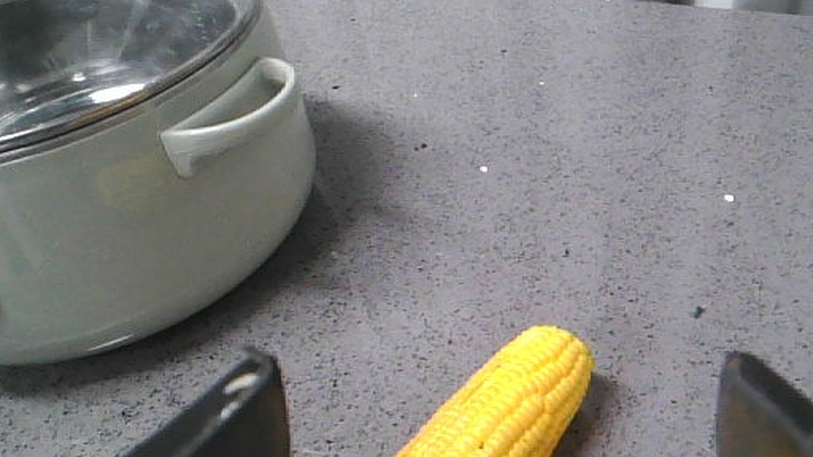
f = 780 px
jaw tip to the pot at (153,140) distance: 27.8 centimeters
